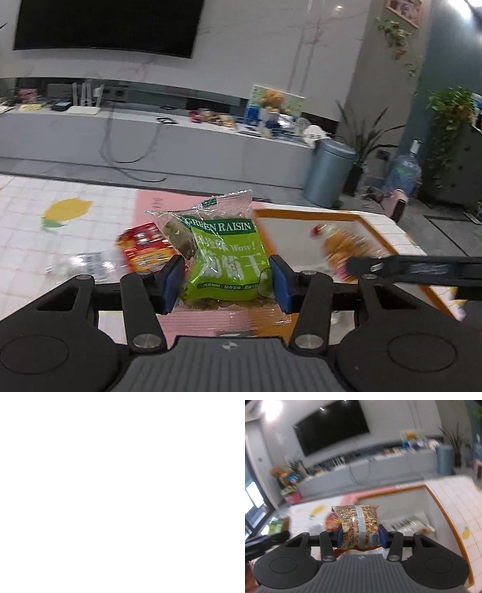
- Please report the distance between the lens and the pale marble-look wall near 283,41. Measure in centimetres.
- 162 centimetres
- Find the distance between the grey round bin near 330,172 and the camera. Measure in centimetres.
- 164 centimetres
- Compare the trailing green plant near 451,112 with the large dark television near 110,4: which one is closer to the camera?
- The large dark television
- Depth check: is the potted plant near 366,137 in front of the spot at 46,178 from the camera's point of view?
- No
